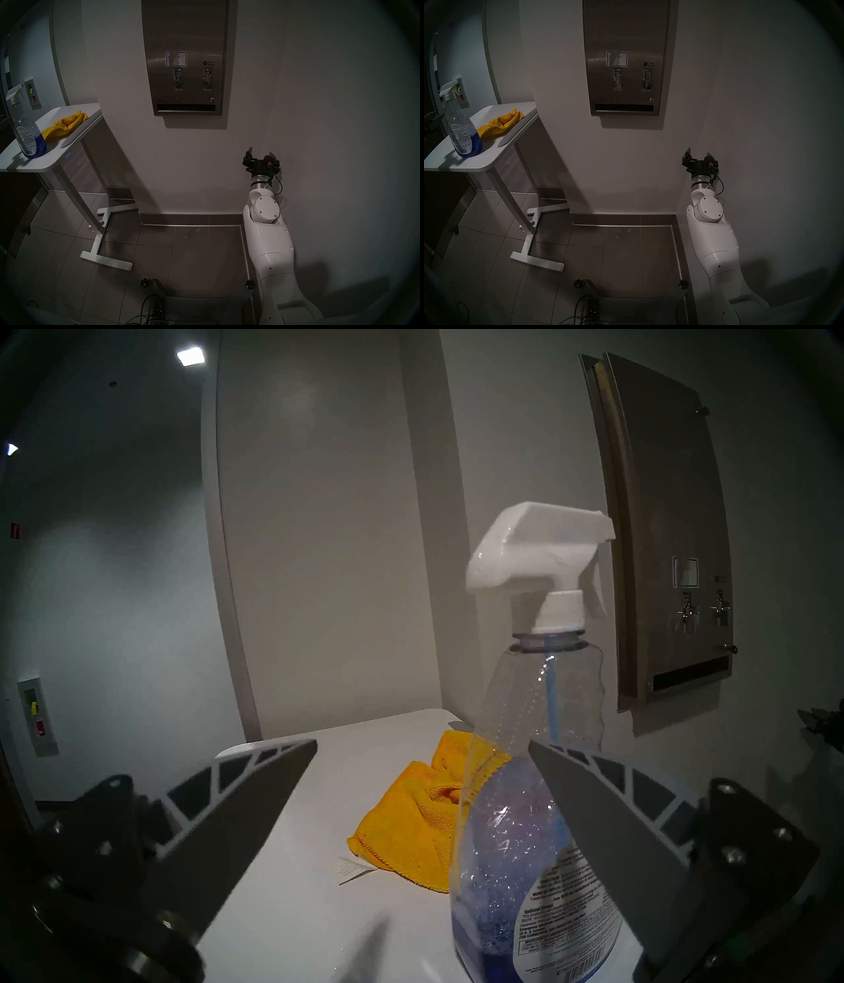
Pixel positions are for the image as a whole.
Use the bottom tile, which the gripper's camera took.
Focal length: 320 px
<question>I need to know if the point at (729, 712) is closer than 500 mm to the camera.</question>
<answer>no</answer>
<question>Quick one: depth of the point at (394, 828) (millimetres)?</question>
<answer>The camera is 321 mm from the point at (394, 828).</answer>
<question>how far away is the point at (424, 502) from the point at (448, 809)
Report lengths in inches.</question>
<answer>Estimated: 23.7 in.</answer>
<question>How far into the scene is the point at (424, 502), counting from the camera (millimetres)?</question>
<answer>Close to 671 mm.</answer>
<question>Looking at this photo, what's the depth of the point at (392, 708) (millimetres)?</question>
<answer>About 773 mm.</answer>
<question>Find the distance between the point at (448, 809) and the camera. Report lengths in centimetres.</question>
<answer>That's 32.0 cm.</answer>
